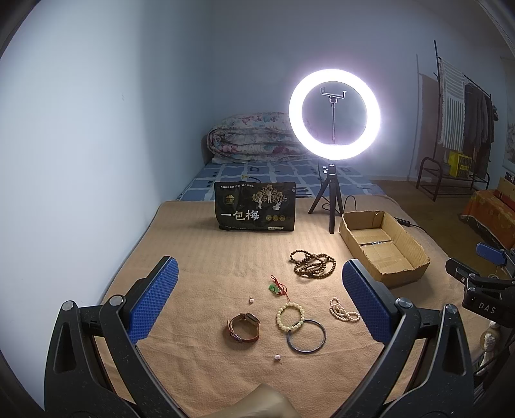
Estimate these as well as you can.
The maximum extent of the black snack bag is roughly 23.4 centimeters.
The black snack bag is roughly 14.2 centimeters across.
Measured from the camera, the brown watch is 32.7 centimeters away.
